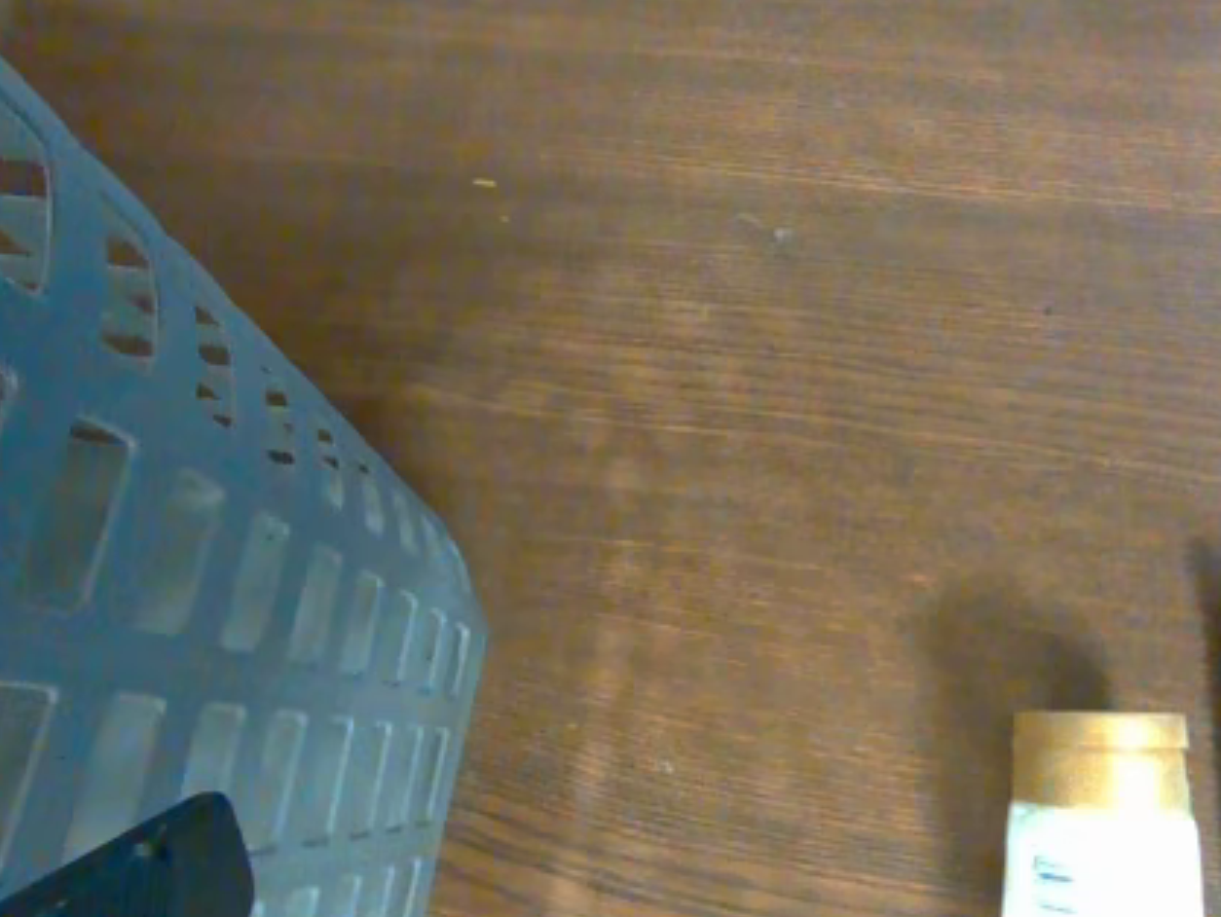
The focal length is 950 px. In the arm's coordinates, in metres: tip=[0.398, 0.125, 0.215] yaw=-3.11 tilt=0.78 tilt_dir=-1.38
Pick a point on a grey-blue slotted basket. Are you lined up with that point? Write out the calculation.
Grey-blue slotted basket: at (56, 565)
Going straight down, the gripper lands at: (835, 825)
Error right in the image ≈ -0.100 m
Error up in the image ≈ 0.036 m
Image right, in the arm's axes = (cos(yaw), sin(yaw)) = (cos(-3.11), sin(-3.11)) = (-1.000, -0.032)
Image up, in the arm's axes = (-sin(yaw), cos(yaw)) = (0.032, -1.000)
Move = error right * image right + error up * image up = -0.100 * (-1.000, -0.032) + 0.036 * (0.032, -1.000) = (0.101, -0.033) m
Target = tip + move = (0.398, 0.125) + (0.101, -0.033) = (0.499, 0.092) m
Length of the move = sqrt(0.101^2 + (-0.033)^2) = 0.106 m
Lined up (within 0.02 m)? 0.106 >= 0.02, so no
